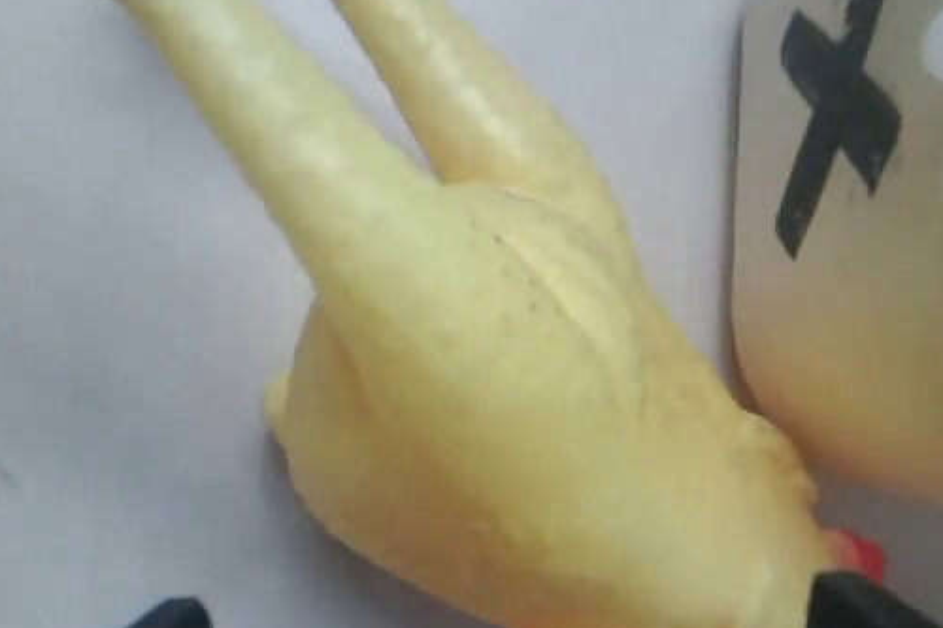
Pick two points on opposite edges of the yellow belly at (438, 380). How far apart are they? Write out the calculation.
True size ≈ 7.6 cm
Endpoints: (292, 482), (633, 245)
Apparent size = √((633 − 292)² + (482 − 245)²) = 415 px
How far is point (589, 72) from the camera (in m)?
0.241
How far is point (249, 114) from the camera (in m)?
0.124
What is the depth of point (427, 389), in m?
0.134
